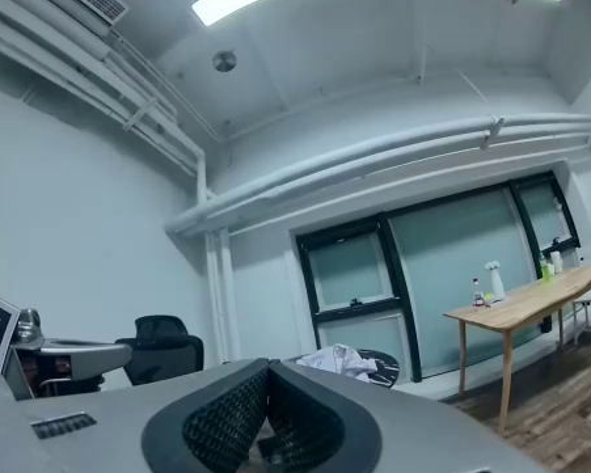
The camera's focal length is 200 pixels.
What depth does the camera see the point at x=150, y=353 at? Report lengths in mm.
685 millimetres
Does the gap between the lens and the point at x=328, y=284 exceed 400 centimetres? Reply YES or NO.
NO
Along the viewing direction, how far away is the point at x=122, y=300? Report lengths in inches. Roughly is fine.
42 inches
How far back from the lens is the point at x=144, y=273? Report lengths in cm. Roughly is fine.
133 centimetres
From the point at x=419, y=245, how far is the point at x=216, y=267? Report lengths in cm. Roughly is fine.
200 centimetres
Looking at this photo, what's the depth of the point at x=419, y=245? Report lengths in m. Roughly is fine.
1.83 metres
